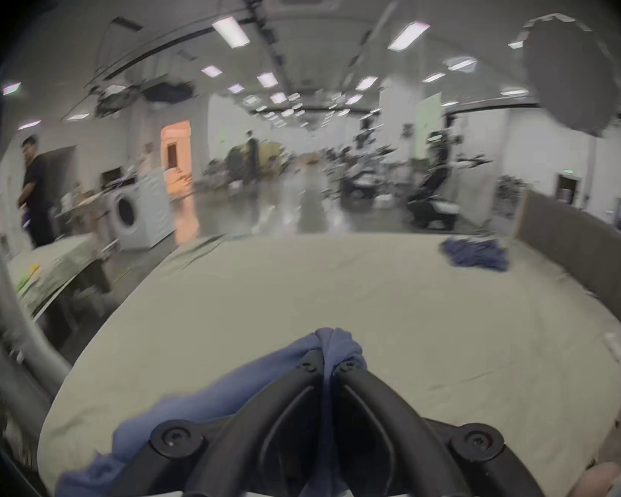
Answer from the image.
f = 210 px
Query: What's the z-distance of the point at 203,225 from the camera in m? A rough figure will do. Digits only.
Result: 2.8
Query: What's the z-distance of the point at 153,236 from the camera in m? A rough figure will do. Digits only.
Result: 2.1
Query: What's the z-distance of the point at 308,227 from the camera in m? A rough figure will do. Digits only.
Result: 2.6
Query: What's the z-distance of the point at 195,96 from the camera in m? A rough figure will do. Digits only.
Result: 5.3
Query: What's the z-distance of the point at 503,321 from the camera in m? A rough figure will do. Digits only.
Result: 0.4
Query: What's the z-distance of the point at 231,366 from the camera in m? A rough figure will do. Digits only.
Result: 0.4
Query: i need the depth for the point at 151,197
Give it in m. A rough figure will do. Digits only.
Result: 2.0
